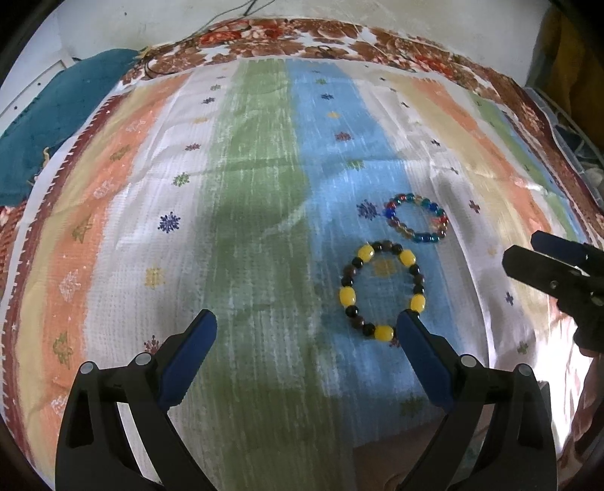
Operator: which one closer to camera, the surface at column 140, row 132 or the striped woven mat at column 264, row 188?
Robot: The striped woven mat at column 264, row 188.
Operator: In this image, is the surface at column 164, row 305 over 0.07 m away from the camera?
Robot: Yes.
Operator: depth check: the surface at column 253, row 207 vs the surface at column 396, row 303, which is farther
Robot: The surface at column 253, row 207.
